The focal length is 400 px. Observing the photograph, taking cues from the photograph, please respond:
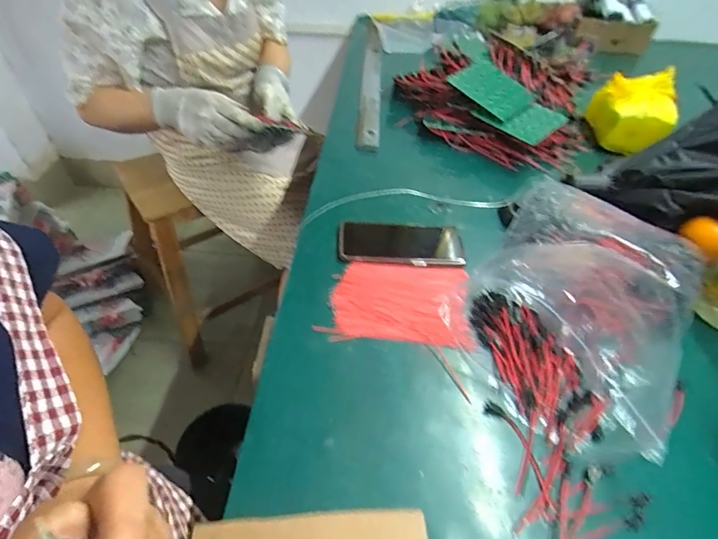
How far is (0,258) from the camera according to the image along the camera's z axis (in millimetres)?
255

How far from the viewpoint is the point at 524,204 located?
0.546 metres

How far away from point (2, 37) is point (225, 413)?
4.877ft

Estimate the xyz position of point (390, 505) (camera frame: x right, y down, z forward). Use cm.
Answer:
(2.5, 18.5, 31.3)

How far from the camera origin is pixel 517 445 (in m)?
0.360

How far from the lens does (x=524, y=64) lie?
2.484 feet

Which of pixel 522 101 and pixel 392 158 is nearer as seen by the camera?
pixel 522 101

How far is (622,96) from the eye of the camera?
0.687m

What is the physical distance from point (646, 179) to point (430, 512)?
0.523 metres

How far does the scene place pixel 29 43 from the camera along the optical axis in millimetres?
1357

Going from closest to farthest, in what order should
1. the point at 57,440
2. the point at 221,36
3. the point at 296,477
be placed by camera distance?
the point at 57,440
the point at 296,477
the point at 221,36

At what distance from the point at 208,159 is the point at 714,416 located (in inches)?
35.79

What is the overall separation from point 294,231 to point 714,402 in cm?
74.7

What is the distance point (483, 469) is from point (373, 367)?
132 mm

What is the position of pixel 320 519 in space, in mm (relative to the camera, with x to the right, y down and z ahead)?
(-29, 188, 299)

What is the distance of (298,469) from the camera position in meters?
0.322

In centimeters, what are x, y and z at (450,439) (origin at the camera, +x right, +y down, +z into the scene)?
(8.3, 15.4, 36.0)

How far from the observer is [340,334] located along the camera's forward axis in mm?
424

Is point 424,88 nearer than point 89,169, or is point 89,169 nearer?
point 424,88

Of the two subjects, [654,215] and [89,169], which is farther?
[89,169]

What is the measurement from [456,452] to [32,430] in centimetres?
30.6

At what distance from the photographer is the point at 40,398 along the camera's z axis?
0.233m

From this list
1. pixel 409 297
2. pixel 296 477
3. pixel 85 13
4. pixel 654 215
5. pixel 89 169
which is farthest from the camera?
pixel 89 169
